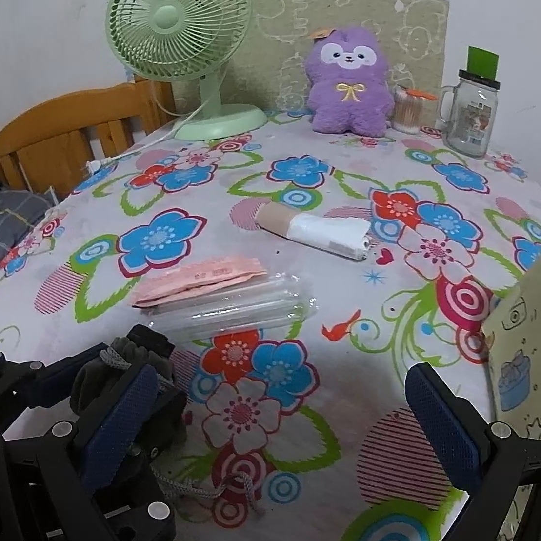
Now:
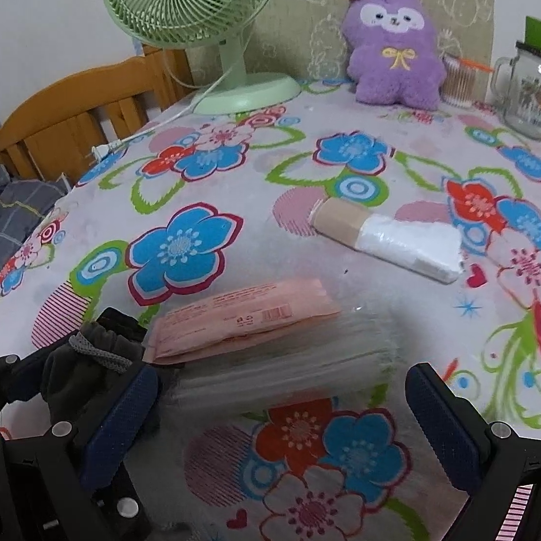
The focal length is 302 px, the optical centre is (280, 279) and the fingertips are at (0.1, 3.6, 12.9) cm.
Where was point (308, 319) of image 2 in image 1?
[243, 275]
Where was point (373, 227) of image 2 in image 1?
[299, 221]
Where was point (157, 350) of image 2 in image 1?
[138, 295]
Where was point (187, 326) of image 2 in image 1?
[160, 282]
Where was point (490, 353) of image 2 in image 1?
[389, 308]
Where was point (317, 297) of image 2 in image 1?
[253, 265]
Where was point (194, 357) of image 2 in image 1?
[163, 301]
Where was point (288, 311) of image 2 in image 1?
[229, 270]
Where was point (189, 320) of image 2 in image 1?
[162, 279]
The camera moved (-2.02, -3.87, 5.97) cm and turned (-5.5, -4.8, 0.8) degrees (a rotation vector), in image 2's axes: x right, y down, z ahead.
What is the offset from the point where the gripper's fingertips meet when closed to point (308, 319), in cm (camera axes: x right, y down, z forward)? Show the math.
Match in image 1: (243, 275)
Lens distortion: small
Without the rotation = (243, 275) rotated by (5.5, 4.8, -0.8) degrees = (268, 246)
Shift in y = 246 − 319 = -73 px
Pixels from centre = 246 − 279 = -33 px
Depth = (focal length × move down − pixels from centre × move ahead) ÷ shift = (302 × (-3.87) − (-33) × 5.97) ÷ (-73) = (-1168.74 − (-197.01)) ÷ (-73) = -971.73 ÷ (-73) = 13.3 cm
Right of the camera = (x − centre x) × depth ÷ focal length = (308 − 280) × 13.3 ÷ 302 = 1.2 cm
Down from the camera = (y − centre y) × depth ÷ focal length = (319 − 279) × 13.3 ÷ 302 = 1.8 cm
From the fingertips = (right, down, depth) − fingertips = (1.2, 1.8, 13.3) − (0.1, 3.6, 12.9) = (1.1, -1.8, 0.4) cm
If I closed now, would that point be between the fingertips? maybe
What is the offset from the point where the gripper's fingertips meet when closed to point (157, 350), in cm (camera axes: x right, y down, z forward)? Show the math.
Match in image 1: (138, 295)
Lens distortion: large, but it has little effect on this depth
Without the rotation = (138, 295) rotated by (5.5, 4.8, -0.8) degrees = (168, 268)
Shift in y = 268 − 350 = -82 px
Pixels from centre = 268 − 279 = -11 px
Depth = (focal length × move down − pixels from centre × move ahead) ÷ shift = (302 × (-3.87) − (-11) × 5.97) ÷ (-82) = (-1168.74 − (-65.67)) ÷ (-82) = -1103.07 ÷ (-82) = 13.5 cm
Right of the camera ≈ -5.9 cm
Down from the camera ≈ 3.4 cm
From the fingertips = (right, down, depth) − fingertips = (-5.9, 3.4, 13.5) − (0.1, 3.6, 12.9) = (-6.0, -0.2, 0.6) cm
If I closed now, would that point be between the fingertips? no
